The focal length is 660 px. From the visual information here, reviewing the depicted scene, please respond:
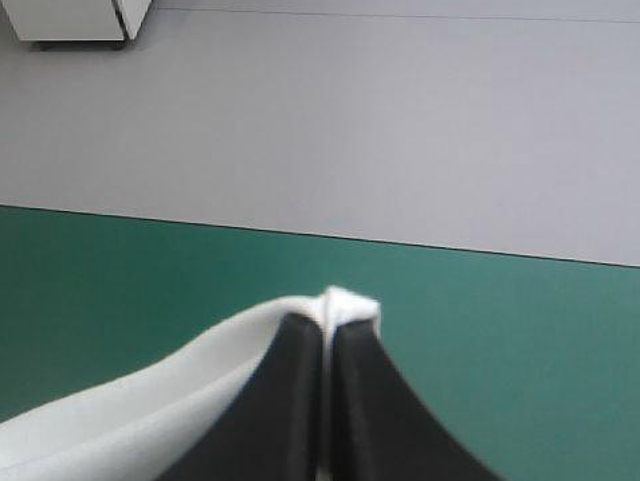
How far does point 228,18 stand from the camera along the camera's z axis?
89.35 inches

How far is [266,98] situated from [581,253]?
0.994 m

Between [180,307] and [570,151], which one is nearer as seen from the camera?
[180,307]

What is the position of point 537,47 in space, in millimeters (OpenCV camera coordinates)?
(669, -593, 2010)

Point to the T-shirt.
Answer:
[91,446]

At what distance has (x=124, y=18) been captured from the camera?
7.016 feet

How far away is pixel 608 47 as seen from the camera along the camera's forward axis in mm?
1984

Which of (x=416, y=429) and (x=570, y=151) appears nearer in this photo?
(x=416, y=429)

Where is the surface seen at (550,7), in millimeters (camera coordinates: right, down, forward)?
(755, -762, 2132)

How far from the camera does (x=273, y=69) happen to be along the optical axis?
2.069 m

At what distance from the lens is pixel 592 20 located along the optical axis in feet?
6.798

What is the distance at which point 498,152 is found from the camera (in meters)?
1.758

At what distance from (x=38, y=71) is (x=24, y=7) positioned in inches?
8.20

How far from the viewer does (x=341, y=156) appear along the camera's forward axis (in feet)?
5.887

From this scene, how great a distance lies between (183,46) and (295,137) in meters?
0.632

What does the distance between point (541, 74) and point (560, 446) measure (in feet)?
5.260

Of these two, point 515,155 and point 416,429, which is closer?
point 416,429

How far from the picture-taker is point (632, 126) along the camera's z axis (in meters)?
1.771
